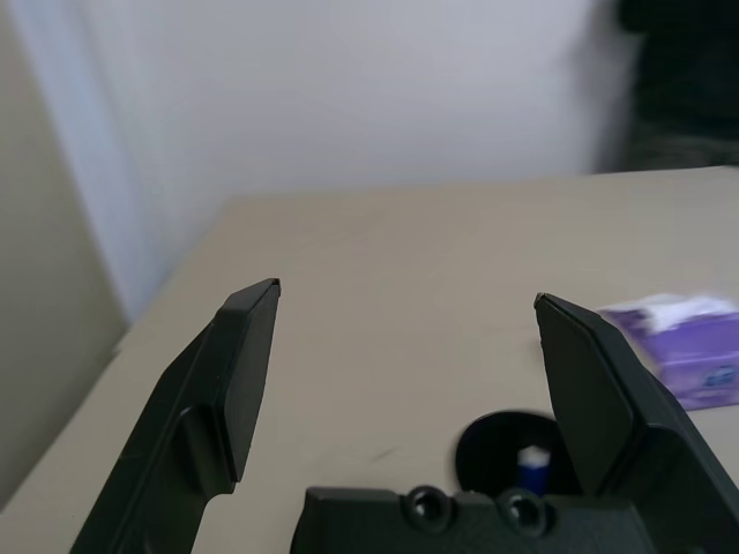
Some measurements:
[INFO] depth at the point at column 277, row 254: 73.0 cm
[INFO] distance camera to the point at column 622, row 161: 129.4 cm
[INFO] the point at column 669, row 208 compared to the point at column 350, row 96, nearer: the point at column 669, row 208
[INFO] camera-to-point at column 149, row 500 distance: 6.5 cm
[INFO] far object the point at column 139, row 476 vs the point at column 128, row 125: the point at column 128, row 125
[INFO] distance between the point at column 622, row 161 and the point at column 139, row 476: 149.5 cm
